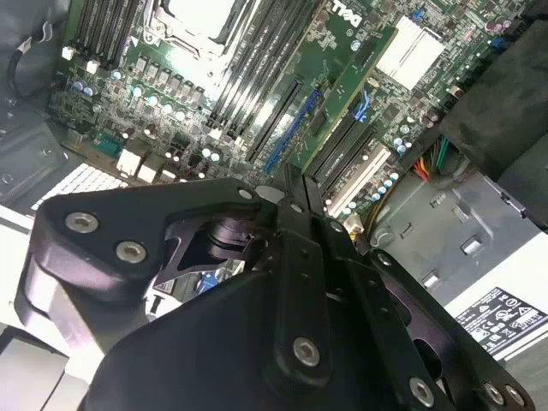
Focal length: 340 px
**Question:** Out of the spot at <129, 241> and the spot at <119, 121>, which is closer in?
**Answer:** The spot at <129, 241>, I think.

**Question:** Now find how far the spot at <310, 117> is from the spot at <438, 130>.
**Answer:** approx 0.108 m

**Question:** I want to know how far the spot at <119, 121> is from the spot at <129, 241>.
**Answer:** Around 0.280 m.

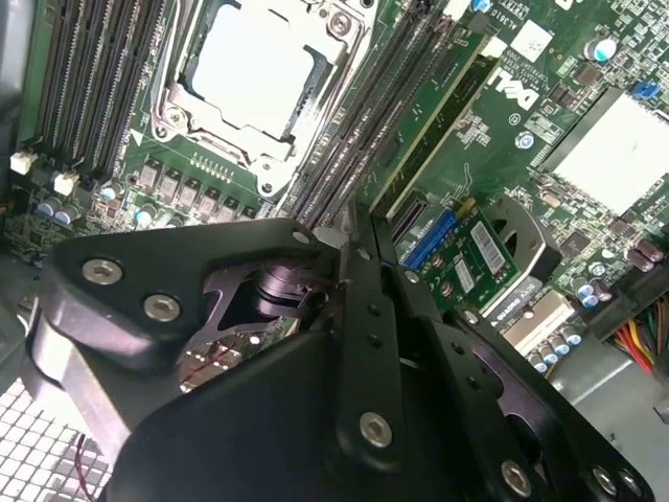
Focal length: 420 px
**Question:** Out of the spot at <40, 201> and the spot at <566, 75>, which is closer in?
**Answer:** The spot at <566, 75>, I think.

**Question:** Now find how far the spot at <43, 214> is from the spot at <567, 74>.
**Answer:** approx 0.268 m

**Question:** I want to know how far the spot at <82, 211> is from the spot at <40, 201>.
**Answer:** Around 0.023 m.

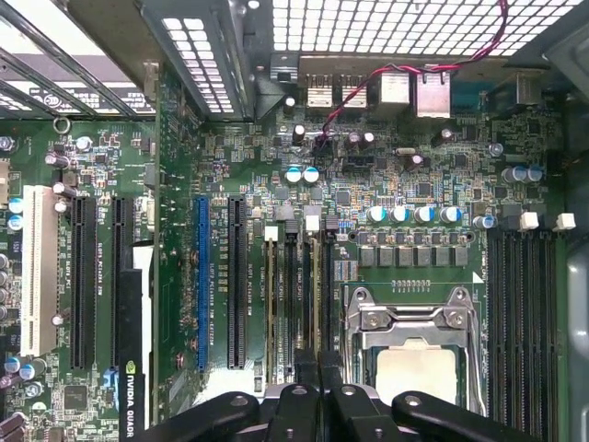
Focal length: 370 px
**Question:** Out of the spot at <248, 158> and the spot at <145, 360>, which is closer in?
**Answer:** The spot at <145, 360>, I think.

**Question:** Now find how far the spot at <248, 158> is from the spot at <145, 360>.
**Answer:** approx 0.115 m

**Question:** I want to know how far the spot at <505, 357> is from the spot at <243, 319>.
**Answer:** Around 0.148 m.

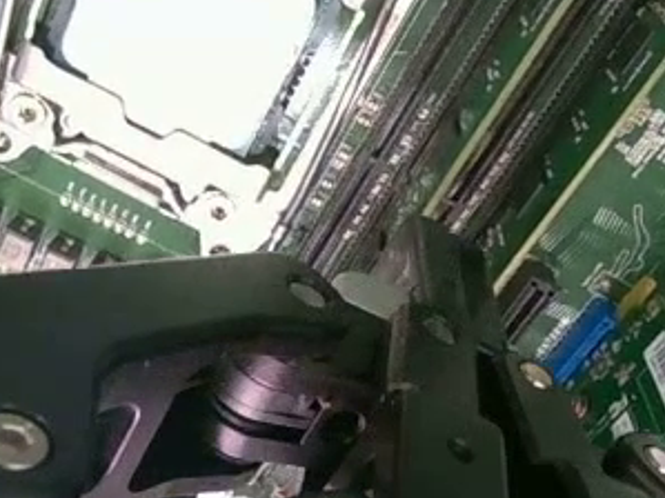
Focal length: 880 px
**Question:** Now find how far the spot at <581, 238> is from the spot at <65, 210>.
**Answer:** approx 0.121 m

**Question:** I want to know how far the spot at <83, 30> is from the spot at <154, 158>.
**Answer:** Around 0.030 m.

